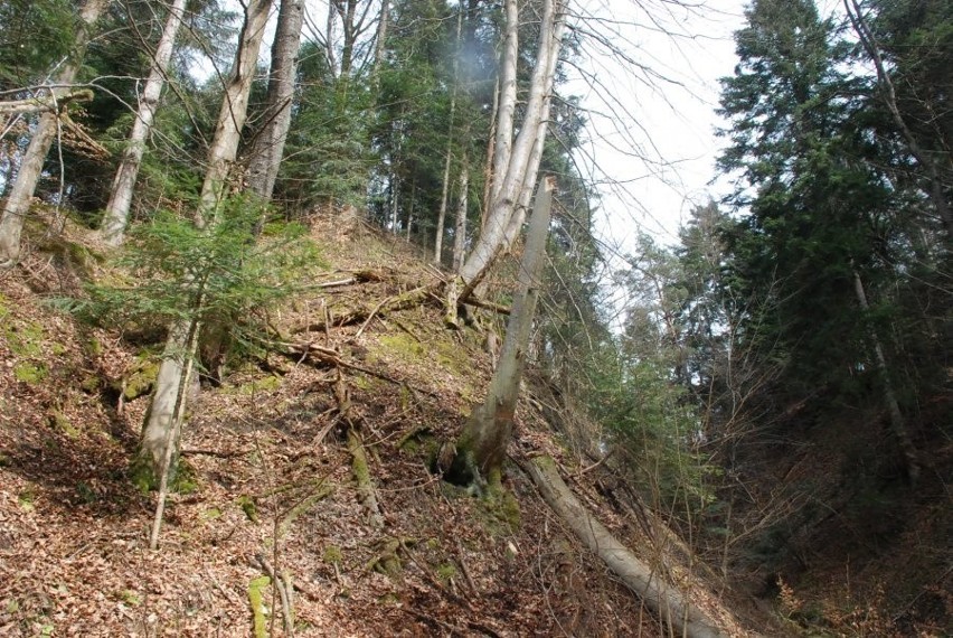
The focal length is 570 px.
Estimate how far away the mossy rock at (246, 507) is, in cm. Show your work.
Edge pixels: (241, 495), (257, 521)
Real size ≈ 25.4 cm
Size in the image = √((257 - 241)² + (521 - 495)²) = 31 px
Distance = focal length × real size / size in the image = 570 × 25.4 / 31 = 467.0 cm
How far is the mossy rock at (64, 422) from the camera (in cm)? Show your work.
Edge pixels: (48, 410), (76, 438)
Real size ≈ 31.7 cm
Size in the image = √((76 - 48)² + (438 - 410)²) = 40 px
Distance = focal length × real size / size in the image = 570 × 31.7 / 40 = 451.7 cm
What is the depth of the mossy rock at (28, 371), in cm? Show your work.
Edge pixels: (13, 372), (48, 372)
Real size ≈ 29.7 cm
Size in the image = 48 - 13 = 35 px
Distance = focal length × real size / size in the image = 570 × 29.7 / 35 = 483.7 cm
